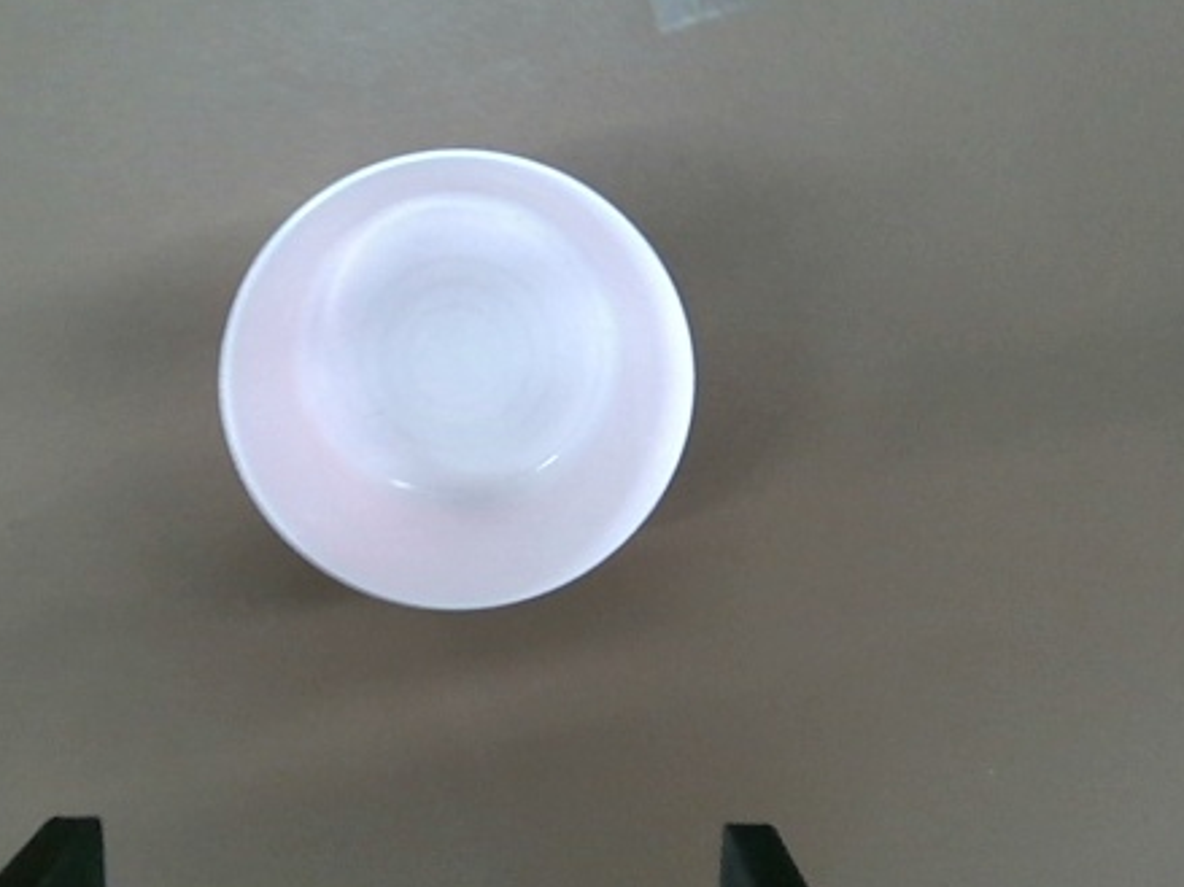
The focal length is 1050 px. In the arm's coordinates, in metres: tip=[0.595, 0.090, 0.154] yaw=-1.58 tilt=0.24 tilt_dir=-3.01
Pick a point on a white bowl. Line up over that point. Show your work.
White bowl: at (459, 376)
Where the gripper would land: (428, 480)
Gap right in the image ≈ 0.011 m
Gap up in the image ≈ 0.032 m
Image right, in the arm's axes = (cos(yaw), sin(yaw)) = (cos(-1.58), sin(-1.58)) = (-0.009, -1.000)
Image up, in the arm's axes = (-sin(yaw), cos(yaw)) = (1.000, -0.009)
Move = gap right * image right + gap up * image up = 0.011 * (-0.009, -1.000) + 0.032 * (1.000, -0.009) = (0.032, -0.011) m
Goal = tip + move = (0.595, 0.090) + (0.032, -0.011) = (0.627, 0.079) m
Distance to move = sqrt(0.032^2 + (-0.011)^2) = 0.034 m
Lined up before moving (within 0.02 m)? 0.034 >= 0.02, so no
